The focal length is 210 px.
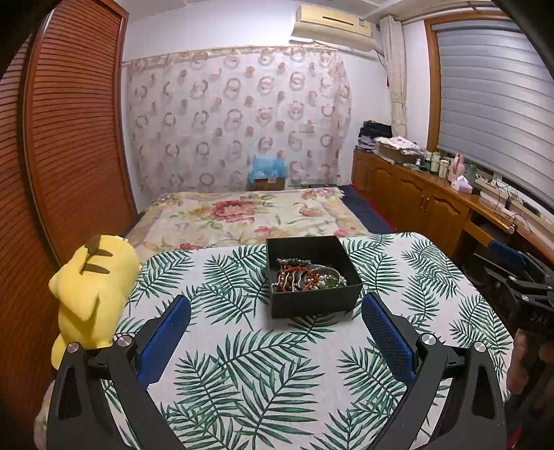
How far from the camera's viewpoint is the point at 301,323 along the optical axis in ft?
0.936

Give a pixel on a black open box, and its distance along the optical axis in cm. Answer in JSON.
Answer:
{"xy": [313, 301], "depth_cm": 27.7}

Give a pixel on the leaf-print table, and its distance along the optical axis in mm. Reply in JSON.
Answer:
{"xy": [242, 363], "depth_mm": 229}

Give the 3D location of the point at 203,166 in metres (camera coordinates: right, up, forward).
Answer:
(-0.742, 0.701, 1.992)

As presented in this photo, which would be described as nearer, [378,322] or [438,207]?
[378,322]

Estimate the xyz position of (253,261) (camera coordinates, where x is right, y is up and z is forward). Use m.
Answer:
(-0.045, -0.050, 0.404)

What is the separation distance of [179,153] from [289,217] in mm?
1442

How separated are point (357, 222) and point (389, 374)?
3.384 ft

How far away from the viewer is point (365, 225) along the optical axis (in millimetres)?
1118

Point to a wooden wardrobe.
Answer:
(69, 138)

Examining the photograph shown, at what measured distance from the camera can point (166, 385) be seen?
188 millimetres

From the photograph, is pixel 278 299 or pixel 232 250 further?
pixel 232 250

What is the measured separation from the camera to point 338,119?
1.939m

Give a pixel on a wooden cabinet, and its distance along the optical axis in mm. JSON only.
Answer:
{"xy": [416, 197], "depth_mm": 1385}

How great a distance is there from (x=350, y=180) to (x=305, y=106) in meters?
1.011

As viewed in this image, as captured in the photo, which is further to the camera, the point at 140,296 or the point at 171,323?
the point at 140,296

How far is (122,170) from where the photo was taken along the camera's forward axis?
97.9 cm

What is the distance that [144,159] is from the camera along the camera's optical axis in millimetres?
1802

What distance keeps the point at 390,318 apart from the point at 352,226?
108.9 cm

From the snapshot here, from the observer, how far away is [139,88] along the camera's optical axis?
4.600ft

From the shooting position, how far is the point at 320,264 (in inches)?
14.67

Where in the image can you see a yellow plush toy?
(92,291)

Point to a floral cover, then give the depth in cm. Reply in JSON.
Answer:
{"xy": [242, 215], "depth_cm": 120.6}
